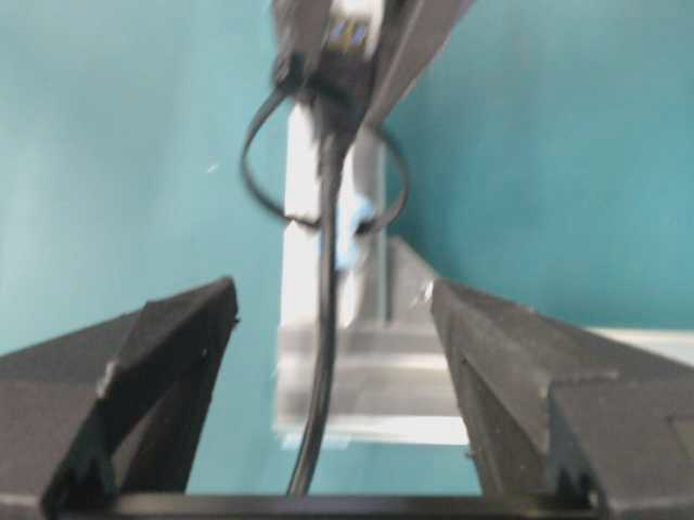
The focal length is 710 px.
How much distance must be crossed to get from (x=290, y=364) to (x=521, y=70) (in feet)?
0.492

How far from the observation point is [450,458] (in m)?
0.219

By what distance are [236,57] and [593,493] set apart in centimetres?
23.4

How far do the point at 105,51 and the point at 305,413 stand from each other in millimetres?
162

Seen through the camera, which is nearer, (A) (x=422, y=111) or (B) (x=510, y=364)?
(B) (x=510, y=364)

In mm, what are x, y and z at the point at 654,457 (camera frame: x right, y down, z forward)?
(31, 18, 69)

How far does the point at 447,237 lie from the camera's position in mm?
245

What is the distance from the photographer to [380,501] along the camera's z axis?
0.070 meters

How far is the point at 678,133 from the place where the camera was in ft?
0.870

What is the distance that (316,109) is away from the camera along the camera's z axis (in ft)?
0.517

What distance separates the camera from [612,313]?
0.238 m

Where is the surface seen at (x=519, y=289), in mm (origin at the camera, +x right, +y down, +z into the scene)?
(60, 7, 239)

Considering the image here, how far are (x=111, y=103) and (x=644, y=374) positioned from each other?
0.741 ft

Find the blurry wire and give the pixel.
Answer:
[326, 303]

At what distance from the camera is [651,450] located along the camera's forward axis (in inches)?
2.76

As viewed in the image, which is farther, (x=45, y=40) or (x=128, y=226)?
(x=45, y=40)

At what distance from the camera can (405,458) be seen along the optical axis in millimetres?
219

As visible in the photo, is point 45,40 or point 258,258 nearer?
point 258,258
